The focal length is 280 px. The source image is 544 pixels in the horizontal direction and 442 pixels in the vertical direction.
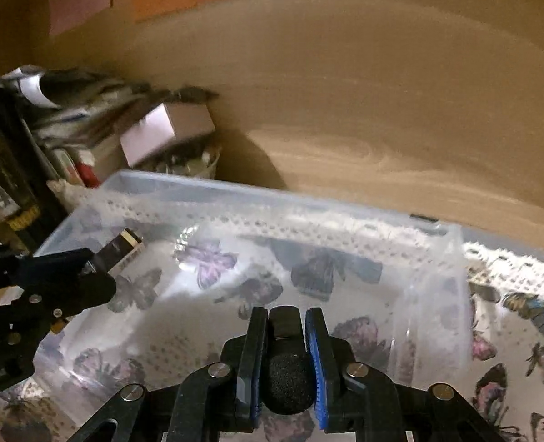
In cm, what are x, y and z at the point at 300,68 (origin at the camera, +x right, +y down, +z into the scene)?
(2.4, -13.8, 22.6)

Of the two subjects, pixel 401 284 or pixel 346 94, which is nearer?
pixel 401 284

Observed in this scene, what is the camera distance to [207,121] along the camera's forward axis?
0.915ft

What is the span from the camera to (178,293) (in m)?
0.203

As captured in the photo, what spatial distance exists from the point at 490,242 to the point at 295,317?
20.7cm

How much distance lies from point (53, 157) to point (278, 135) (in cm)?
25.3

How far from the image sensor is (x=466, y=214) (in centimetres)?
24.9

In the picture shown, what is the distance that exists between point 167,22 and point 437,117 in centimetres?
27.9

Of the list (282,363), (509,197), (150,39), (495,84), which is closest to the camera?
(282,363)

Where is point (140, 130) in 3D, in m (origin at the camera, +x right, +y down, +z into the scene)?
(-0.125, -0.088, 0.236)

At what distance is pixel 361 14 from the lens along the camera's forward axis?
17.4 cm

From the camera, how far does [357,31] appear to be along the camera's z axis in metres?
0.186

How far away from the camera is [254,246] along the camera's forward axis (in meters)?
0.234

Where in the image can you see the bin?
(273, 209)

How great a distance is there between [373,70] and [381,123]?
51mm

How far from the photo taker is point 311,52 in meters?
0.213

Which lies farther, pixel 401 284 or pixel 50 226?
pixel 50 226

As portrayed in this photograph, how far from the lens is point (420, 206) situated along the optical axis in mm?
269
